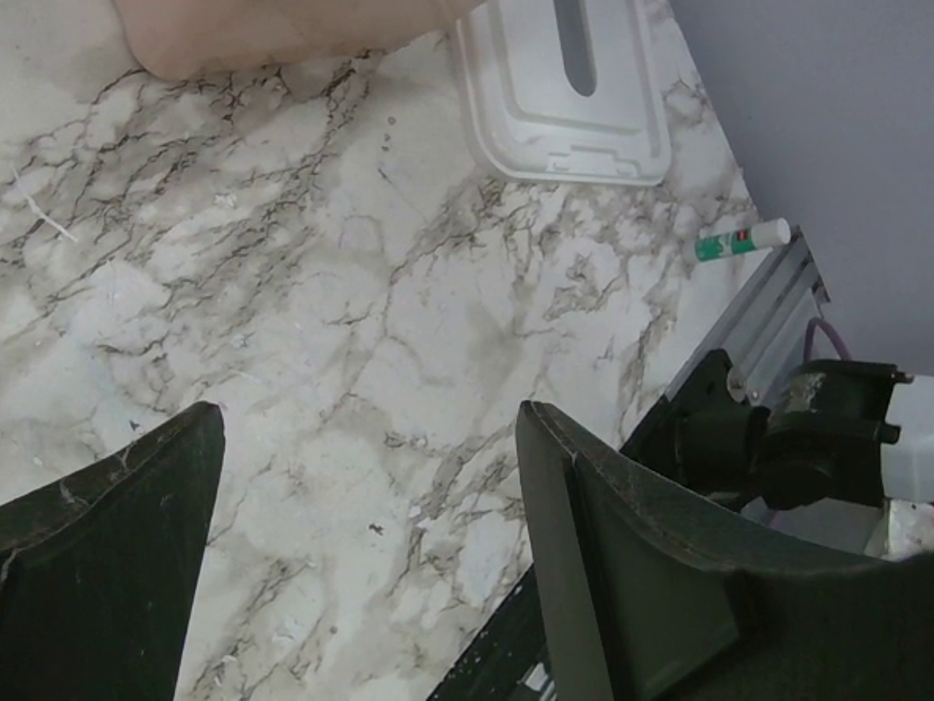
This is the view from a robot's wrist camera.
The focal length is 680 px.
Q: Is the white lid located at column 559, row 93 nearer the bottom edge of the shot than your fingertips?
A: nope
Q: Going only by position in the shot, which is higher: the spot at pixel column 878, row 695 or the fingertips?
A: the fingertips
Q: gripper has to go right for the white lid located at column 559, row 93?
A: yep
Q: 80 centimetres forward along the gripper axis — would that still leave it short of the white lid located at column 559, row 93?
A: nope
